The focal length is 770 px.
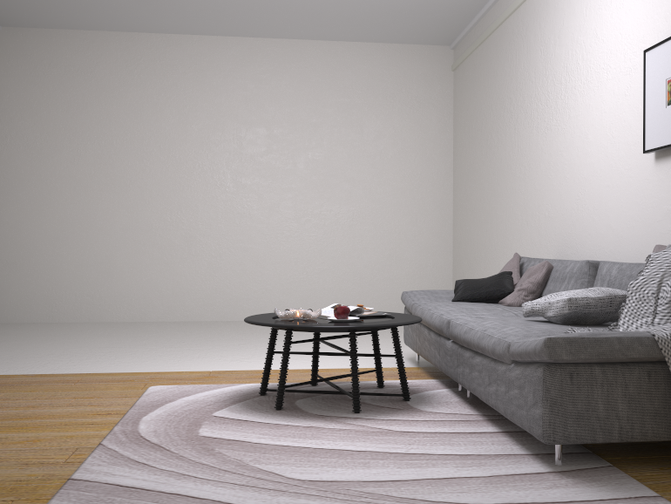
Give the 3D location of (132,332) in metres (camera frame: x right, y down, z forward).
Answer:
(-1.96, 0.78, 7.62)

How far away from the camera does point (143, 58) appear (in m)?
8.73

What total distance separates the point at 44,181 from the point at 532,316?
6493mm

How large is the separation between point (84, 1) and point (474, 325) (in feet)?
18.7

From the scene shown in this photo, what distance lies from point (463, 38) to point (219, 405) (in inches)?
232

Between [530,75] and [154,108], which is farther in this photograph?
[154,108]

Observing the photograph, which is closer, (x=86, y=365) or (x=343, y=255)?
(x=86, y=365)

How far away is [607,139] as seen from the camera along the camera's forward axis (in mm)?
4812

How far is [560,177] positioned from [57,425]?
150 inches

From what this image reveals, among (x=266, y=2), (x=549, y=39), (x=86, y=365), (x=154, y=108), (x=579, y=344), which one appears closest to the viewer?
(x=579, y=344)

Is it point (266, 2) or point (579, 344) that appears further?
point (266, 2)

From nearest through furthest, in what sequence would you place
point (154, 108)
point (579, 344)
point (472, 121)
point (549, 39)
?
point (579, 344) → point (549, 39) → point (472, 121) → point (154, 108)

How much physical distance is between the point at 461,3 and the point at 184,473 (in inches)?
234

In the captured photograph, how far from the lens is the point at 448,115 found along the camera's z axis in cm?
902

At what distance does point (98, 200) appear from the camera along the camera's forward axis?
28.5 ft

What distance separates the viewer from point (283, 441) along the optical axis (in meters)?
3.21

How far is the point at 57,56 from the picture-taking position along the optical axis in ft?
28.4

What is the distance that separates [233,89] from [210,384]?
16.2 feet

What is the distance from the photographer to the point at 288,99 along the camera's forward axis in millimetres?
8863

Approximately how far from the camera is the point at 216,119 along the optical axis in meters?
8.80

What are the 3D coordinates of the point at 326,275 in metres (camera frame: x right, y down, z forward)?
(-0.10, 0.27, 8.91)

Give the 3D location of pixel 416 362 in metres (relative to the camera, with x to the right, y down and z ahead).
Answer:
(0.58, 0.80, 5.56)

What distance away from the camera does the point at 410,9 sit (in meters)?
7.66
